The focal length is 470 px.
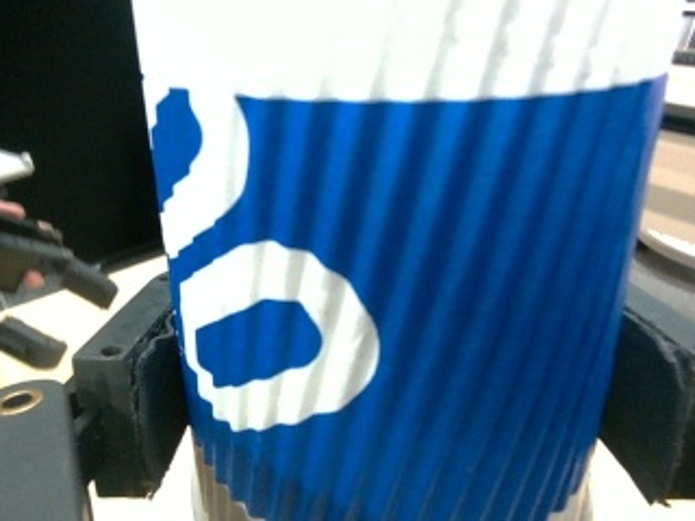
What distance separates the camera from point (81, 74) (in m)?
0.905

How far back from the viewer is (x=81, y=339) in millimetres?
494

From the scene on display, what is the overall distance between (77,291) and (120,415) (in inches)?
13.46

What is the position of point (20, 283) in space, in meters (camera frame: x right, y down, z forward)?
(-0.240, 0.017, 0.342)

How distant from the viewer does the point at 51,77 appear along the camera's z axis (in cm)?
87.3

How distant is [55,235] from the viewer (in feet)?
1.174

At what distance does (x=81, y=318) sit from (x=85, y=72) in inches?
24.11

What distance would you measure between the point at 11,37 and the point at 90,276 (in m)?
0.719

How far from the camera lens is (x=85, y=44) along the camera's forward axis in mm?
888

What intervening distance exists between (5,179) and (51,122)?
2.434ft

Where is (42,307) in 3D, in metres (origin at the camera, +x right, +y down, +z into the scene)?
(-0.354, 0.054, 0.541)

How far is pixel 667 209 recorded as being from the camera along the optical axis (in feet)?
4.371

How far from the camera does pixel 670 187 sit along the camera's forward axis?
1.313 m

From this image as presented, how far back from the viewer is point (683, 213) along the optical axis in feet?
4.294

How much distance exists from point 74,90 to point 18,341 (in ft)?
2.657

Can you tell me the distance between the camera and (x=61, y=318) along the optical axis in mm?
524

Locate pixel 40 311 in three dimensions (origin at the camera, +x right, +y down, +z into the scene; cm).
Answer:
(-35.1, 5.8, 53.3)

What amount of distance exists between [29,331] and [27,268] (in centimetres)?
7.8
